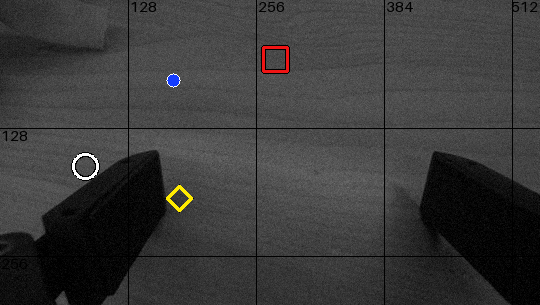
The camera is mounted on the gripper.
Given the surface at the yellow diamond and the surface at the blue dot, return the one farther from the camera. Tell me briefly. Probably the surface at the blue dot.
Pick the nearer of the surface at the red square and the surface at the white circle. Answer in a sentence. The surface at the white circle is nearer.
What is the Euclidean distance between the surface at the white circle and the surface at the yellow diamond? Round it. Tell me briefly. About 4 cm.
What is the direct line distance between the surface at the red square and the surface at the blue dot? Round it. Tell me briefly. Just about 5 cm.
